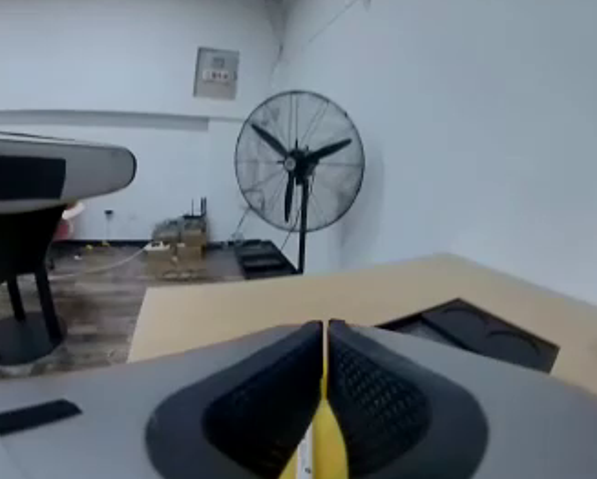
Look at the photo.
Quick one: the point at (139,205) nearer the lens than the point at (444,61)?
no
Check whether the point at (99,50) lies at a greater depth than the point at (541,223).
yes
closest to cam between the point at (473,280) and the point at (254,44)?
the point at (473,280)
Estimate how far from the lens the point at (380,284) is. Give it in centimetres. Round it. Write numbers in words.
seventy centimetres
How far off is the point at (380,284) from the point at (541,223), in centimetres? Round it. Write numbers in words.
fifty-one centimetres
